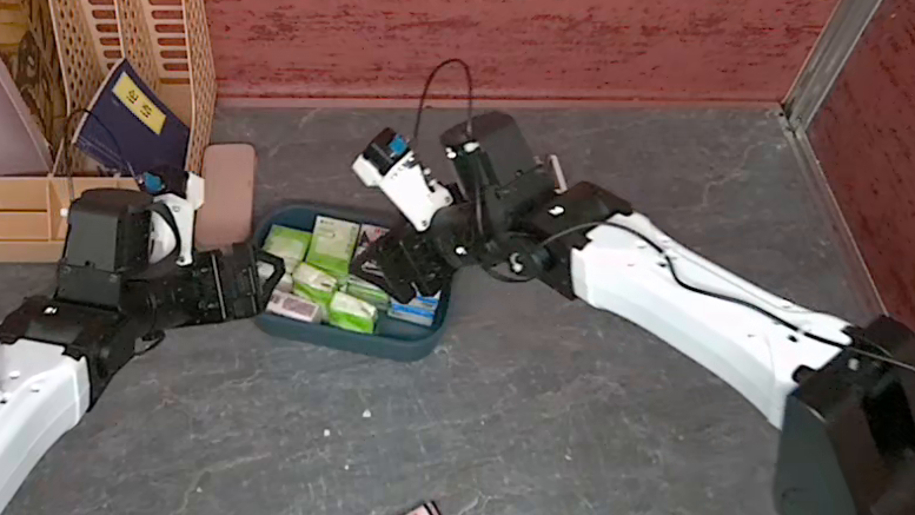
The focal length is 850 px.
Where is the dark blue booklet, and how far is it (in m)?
(133, 126), 1.079 m
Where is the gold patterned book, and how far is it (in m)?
(15, 27), 1.005 m
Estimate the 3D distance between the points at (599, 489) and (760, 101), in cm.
67.6
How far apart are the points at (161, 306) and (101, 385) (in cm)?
10.8
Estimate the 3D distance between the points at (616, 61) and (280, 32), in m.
0.480
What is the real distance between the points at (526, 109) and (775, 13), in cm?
35.1
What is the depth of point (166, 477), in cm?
89.2
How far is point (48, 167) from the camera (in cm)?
103.6
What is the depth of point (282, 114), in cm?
123.0
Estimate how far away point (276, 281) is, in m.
0.808
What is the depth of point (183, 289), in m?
0.742
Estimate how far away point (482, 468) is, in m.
0.900
